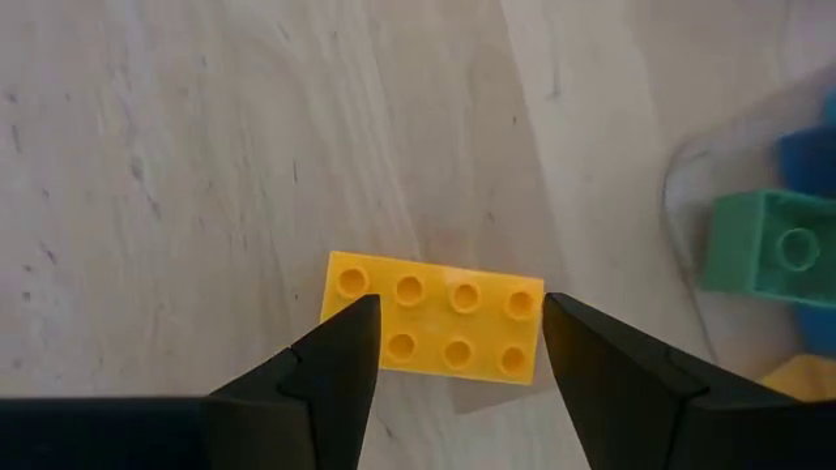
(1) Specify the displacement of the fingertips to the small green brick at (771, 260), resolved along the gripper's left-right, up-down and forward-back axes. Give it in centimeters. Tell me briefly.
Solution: That's 9.6 cm right, 0.4 cm up and 2.2 cm forward.
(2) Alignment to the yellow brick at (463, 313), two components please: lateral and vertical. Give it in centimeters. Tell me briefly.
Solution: The offset is 0.2 cm right and 0.9 cm down.
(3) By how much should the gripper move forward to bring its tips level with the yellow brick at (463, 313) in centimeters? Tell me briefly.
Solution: Approximately 1.3 cm.
